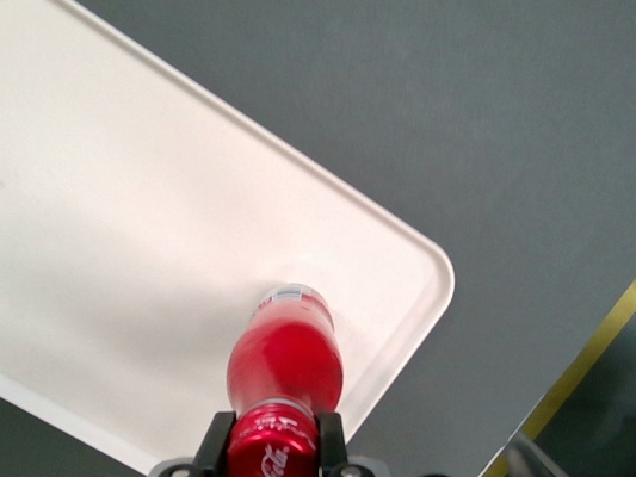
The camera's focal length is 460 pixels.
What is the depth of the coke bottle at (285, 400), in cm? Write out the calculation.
Actual size ≈ 4.2 cm
Opposite edges: (230, 400), (338, 400)
Size in the image = 338 - 230 = 108 px
Distance from the camera = focal length × actual size / size in the image = 460 × 4.2 / 108 = 17.9 cm
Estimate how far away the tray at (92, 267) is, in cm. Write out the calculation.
Actual size ≈ 25.9 cm
Opposite edges: (23, 408), (227, 105)
Size in the image = √((227 - 23)² + (408 - 105)²) = 365 px
Distance from the camera = focal length × actual size / size in the image = 460 × 25.9 / 365 = 32.6 cm
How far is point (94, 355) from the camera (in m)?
0.325
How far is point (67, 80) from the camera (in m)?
0.286
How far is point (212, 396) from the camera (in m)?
0.333
